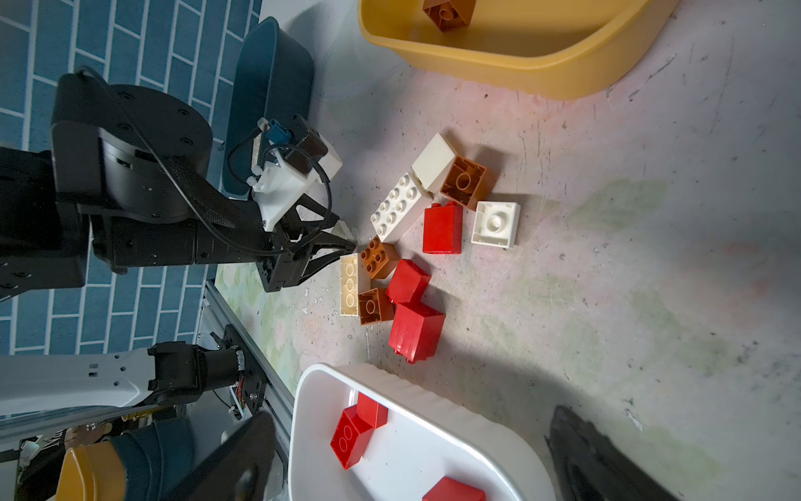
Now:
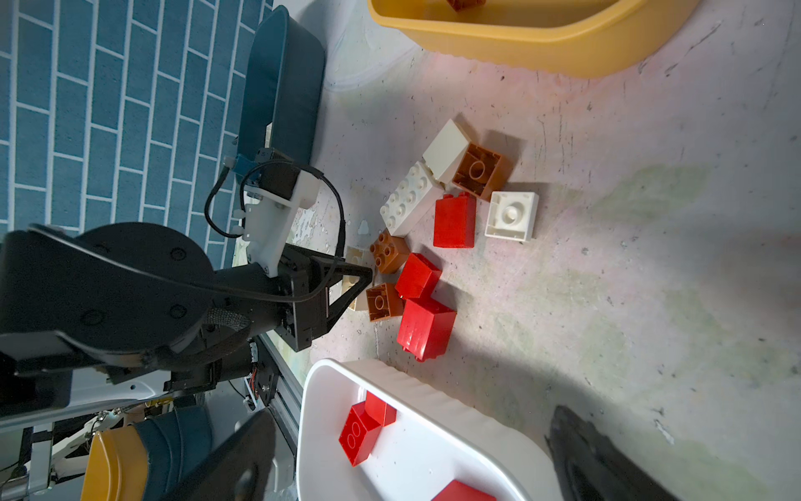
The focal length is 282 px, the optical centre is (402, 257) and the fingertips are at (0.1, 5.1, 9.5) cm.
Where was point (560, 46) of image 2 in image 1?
[538, 73]
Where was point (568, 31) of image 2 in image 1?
[545, 61]
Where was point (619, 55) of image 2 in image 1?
[589, 81]
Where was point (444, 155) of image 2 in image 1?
[432, 166]
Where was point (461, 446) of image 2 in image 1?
[453, 441]
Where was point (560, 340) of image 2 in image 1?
[541, 339]
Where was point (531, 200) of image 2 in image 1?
[513, 209]
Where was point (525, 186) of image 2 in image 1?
[507, 197]
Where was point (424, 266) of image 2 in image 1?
[414, 272]
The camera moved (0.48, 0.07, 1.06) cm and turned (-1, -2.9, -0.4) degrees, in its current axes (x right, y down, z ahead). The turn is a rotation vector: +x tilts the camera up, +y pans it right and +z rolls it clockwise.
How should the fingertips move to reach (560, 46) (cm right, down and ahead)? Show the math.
Same point in image 1: (538, 73)
Lens distortion: small
With the camera's turn undone = (538, 73) rotated by (1, 2.9, 0.4) degrees = (559, 62)
Shift in y = 62 - 46 = 16 px
Pixels from centre = 62 - 257 = -195 px
Depth = (focal length × move down - pixels from centre × move ahead) / shift = (282 × 0.07 - (-195) × 1.06) / 16 = (19.74 - (-206.7)) / 16 = 226.44 / 16 = 14.2 cm
Right of the camera ≈ 7.9 cm
Down from the camera ≈ -9.9 cm
From the fingertips = (right, down, depth) - fingertips = (7.9, -9.9, 14.2) - (0.1, 5.1, 9.5) = (7.8, -15.0, 4.7) cm
If I closed now, would that point be between the fingertips? no
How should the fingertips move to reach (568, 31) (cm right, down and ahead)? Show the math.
Same point in image 1: (545, 61)
Lens distortion: small
With the camera's turn undone = (545, 61) rotated by (1, 2.9, 0.4) degrees = (567, 49)
Shift in y = 49 - 31 = 18 px
Pixels from centre = 49 - 257 = -208 px
Depth = (focal length × move down - pixels from centre × move ahead) / shift = (282 × 0.07 - (-208) × 1.06) / 18 = (19.74 - (-220.48)) / 18 = 240.22 / 18 = 13.3 cm
Right of the camera ≈ 7.8 cm
Down from the camera ≈ -10.0 cm
From the fingertips = (right, down, depth) - fingertips = (7.8, -10.0, 13.3) - (0.1, 5.1, 9.5) = (7.7, -15.1, 3.8) cm
If I closed now, would that point be between the fingertips? no
